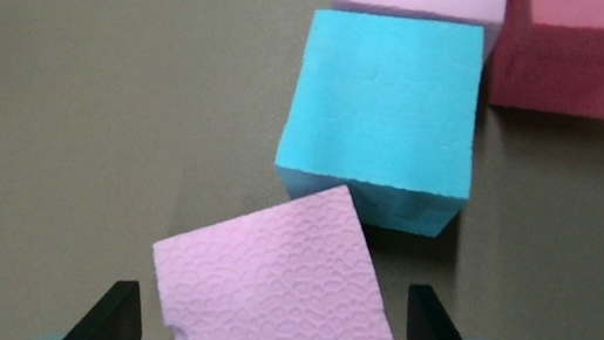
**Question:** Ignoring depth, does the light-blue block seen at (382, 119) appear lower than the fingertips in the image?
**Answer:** no

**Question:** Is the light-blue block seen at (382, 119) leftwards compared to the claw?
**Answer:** no

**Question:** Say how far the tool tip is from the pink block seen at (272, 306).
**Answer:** 4.7 cm

